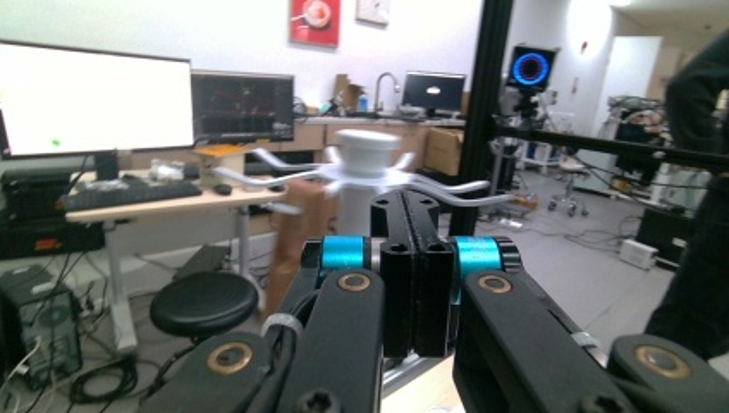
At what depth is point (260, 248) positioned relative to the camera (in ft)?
8.325

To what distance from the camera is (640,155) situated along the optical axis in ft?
3.347

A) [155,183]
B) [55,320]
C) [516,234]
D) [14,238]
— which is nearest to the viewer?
[55,320]

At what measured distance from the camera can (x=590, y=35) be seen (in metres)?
5.305

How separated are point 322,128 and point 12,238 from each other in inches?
78.29

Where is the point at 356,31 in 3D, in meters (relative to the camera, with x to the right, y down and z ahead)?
(-0.072, -1.567, 3.354)

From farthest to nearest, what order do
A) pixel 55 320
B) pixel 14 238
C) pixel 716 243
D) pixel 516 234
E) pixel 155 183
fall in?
pixel 516 234
pixel 14 238
pixel 155 183
pixel 55 320
pixel 716 243

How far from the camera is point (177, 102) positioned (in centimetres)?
148.8

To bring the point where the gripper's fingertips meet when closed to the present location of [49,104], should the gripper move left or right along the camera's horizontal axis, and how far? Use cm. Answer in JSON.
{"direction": "left", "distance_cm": 104.3}

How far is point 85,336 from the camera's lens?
156.1 centimetres

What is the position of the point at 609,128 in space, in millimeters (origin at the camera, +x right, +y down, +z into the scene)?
(3214, -1019, 4865)

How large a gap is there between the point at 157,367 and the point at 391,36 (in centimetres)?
331.0

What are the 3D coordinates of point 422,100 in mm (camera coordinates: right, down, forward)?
(584, -1070, 3800)

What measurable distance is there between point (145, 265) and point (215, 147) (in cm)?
101.1

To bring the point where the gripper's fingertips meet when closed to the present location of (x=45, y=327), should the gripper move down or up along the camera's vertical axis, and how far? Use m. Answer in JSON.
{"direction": "down", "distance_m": 0.411}

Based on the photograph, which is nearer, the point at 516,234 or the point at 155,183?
the point at 155,183

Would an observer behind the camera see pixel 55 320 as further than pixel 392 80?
No

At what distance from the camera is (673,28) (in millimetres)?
5106

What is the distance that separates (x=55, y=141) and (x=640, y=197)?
549.4cm

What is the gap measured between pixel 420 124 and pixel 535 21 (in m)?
2.698

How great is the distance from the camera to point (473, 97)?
136.3 centimetres

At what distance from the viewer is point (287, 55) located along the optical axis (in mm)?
3018

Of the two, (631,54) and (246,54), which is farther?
(631,54)

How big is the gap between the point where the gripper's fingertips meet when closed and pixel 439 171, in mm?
3452

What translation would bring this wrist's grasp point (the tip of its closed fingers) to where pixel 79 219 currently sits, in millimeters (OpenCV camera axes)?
(-917, 36, 1065)

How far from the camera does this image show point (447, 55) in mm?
4152

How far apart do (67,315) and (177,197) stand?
21.99 inches
